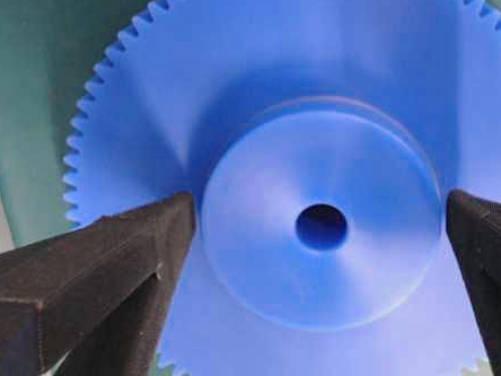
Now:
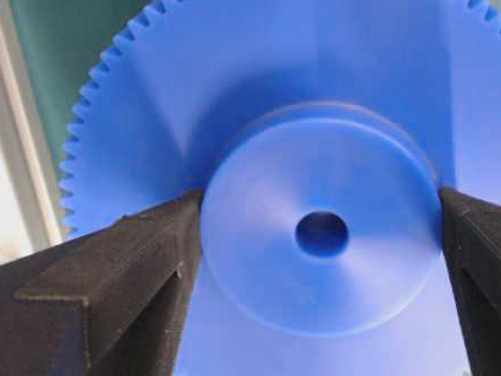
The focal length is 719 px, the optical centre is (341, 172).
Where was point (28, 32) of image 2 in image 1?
out of view
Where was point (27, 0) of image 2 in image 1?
out of view
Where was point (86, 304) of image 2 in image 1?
on the gripper
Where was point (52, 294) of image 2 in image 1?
on the gripper
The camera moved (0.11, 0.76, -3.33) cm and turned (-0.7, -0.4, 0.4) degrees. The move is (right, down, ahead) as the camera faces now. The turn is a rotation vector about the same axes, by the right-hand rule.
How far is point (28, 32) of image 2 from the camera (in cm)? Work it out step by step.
In image 1: out of view, so can't triangulate
Depth by eye ≈ 21.2 cm
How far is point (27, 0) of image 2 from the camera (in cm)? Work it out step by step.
In image 1: out of view, so can't triangulate
Depth by eye ≈ 20.9 cm
